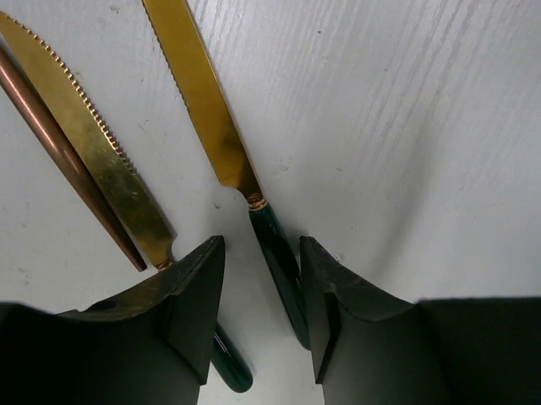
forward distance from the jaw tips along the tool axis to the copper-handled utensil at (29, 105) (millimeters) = 27
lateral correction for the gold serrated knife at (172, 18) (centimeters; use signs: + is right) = -3
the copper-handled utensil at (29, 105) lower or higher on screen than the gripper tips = higher
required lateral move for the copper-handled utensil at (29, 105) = left
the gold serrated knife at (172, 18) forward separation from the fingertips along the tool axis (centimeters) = 4
